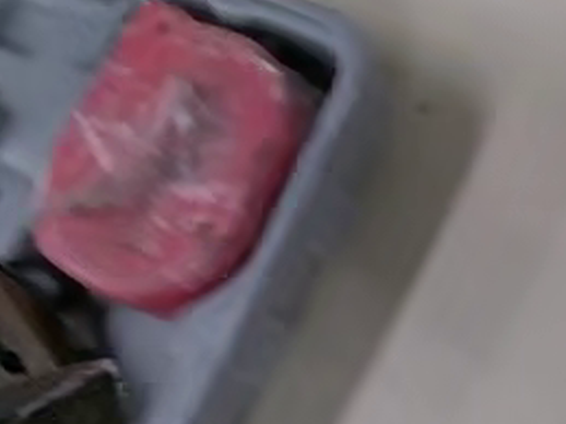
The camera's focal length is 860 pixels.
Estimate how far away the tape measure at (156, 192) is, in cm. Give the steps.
Physical span: about 5.5 cm
Endpoints: (105, 295), (236, 33)
Apparent span = sqrt((236 - 105)^2 + (295 - 33)^2) = 293 px
Depth = focal length * physical span / apparent span = 860 * 5.5 / 293 = 16.1 cm
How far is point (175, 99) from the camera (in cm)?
16.5
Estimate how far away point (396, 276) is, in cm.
15.3
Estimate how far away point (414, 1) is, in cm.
16.1
